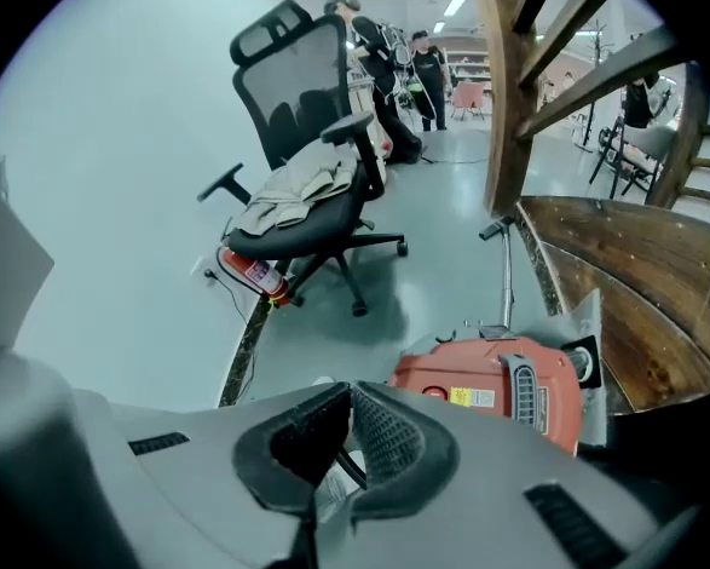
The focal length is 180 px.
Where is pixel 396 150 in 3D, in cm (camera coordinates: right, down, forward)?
(38.7, -125.9, 149.3)

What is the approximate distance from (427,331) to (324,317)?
0.469 metres

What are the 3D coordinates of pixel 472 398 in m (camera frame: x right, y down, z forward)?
(0.154, 0.148, 0.190)

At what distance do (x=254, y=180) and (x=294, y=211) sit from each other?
589 mm

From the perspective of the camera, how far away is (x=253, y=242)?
57.0cm

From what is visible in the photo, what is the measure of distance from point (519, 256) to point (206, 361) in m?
1.544

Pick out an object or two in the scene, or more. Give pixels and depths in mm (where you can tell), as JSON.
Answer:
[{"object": "office chair", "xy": [284, 70]}, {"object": "vacuum cleaner", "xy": [475, 390], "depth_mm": 193}, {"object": "cloth", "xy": [305, 172], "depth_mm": 564}, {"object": "grey handle", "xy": [527, 395]}, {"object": "fire extinguisher", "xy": [250, 274], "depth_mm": 762}, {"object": "stairs", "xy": [639, 271]}]

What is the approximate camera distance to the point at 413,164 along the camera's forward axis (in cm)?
150.0

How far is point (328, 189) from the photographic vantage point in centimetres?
50.6

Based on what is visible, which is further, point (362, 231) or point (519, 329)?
point (362, 231)

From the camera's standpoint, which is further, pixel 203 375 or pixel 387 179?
pixel 387 179

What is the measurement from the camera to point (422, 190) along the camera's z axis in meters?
1.216

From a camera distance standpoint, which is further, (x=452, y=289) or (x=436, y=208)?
(x=436, y=208)

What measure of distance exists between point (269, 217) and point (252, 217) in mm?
77

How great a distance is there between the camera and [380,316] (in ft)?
2.565

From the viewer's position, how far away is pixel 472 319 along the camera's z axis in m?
0.654

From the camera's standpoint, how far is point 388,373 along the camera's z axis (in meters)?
0.638

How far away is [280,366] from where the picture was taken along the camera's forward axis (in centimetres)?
78.0
